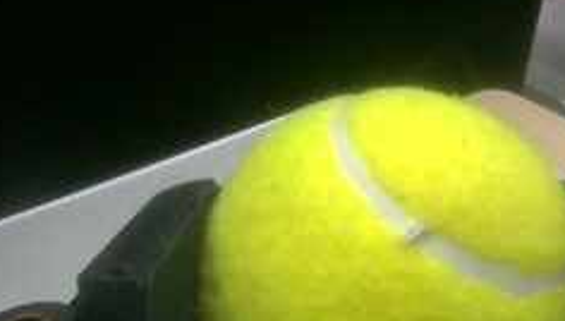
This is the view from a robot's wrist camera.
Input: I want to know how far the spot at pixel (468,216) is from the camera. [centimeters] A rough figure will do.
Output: 7 centimeters.
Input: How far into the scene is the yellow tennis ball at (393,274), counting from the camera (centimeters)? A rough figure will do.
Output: 7 centimeters.
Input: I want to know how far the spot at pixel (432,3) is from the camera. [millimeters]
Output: 1346 millimeters.
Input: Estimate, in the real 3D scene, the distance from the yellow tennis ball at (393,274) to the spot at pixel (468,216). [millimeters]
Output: 13 millimeters.
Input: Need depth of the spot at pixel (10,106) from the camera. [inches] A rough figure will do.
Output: 42 inches.
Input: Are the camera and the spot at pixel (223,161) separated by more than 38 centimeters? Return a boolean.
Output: False
